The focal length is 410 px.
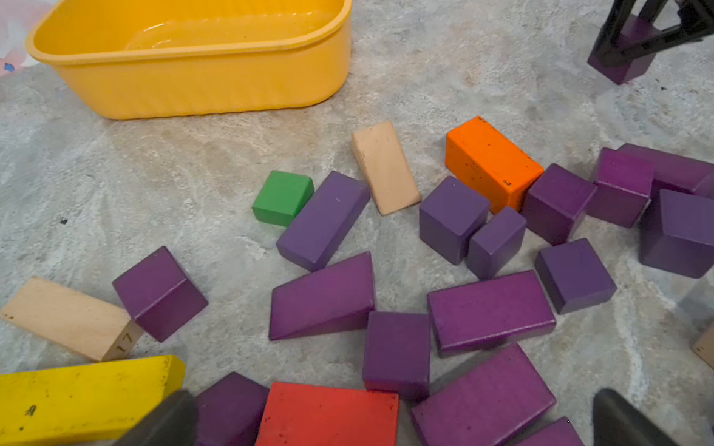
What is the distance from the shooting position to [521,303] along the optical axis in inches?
8.08

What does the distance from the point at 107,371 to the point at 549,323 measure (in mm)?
216

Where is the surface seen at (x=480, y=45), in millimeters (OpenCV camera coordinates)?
(114, -153, 352)

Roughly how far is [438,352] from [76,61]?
0.30m

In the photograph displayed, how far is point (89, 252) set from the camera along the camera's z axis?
28.1cm

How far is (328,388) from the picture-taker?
19.8 cm

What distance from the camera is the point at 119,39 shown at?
0.39m

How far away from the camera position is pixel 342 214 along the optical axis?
252mm

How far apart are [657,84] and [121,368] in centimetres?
40.0

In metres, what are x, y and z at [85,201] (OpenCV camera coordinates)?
(-0.188, -0.017, 0.307)

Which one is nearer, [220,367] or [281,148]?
[220,367]

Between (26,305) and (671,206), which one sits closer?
(671,206)

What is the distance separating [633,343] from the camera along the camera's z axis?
20.1cm

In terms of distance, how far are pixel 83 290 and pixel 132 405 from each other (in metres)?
0.09

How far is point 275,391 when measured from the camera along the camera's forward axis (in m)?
0.20

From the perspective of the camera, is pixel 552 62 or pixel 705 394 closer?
pixel 705 394

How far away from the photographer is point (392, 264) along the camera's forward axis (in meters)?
0.24
